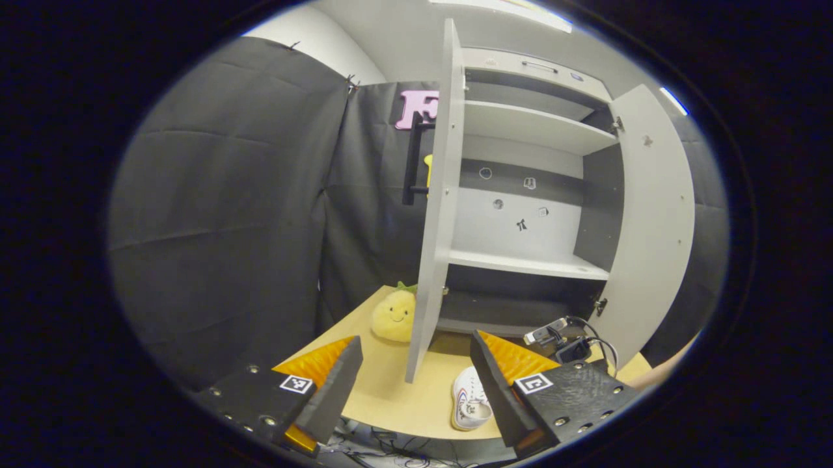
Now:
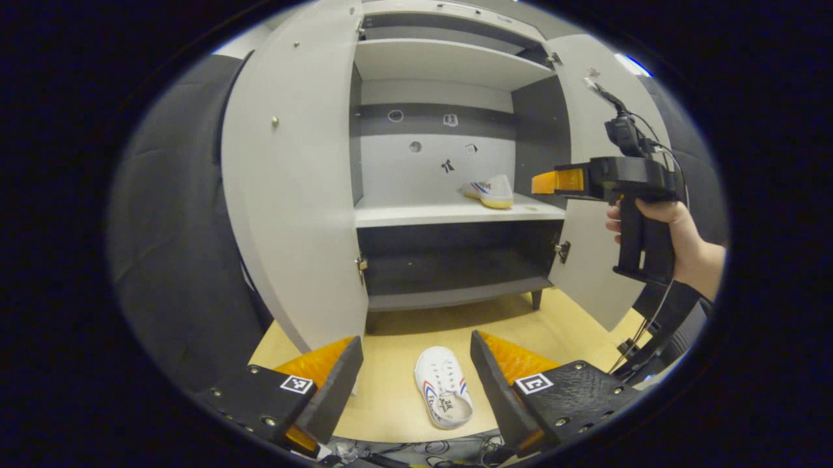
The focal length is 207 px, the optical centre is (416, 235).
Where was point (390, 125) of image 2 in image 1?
[480, 181]
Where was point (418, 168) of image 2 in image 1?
[498, 223]
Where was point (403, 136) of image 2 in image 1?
[489, 192]
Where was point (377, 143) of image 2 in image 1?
[467, 196]
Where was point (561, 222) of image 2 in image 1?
[604, 283]
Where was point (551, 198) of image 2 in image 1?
[601, 262]
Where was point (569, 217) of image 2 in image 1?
[611, 278]
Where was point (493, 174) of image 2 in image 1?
[558, 236]
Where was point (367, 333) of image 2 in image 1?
[428, 348]
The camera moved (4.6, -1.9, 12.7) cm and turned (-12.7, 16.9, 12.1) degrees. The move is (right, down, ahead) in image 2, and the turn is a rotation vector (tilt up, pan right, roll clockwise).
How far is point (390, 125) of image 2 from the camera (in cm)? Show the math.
Same point in image 1: (480, 181)
Lens distortion: too large to triangulate
Estimated depth ~ 56.5 cm
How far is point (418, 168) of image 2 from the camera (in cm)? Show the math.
Same point in image 1: (498, 223)
Lens distortion: too large to triangulate
Estimated depth ~ 63.6 cm
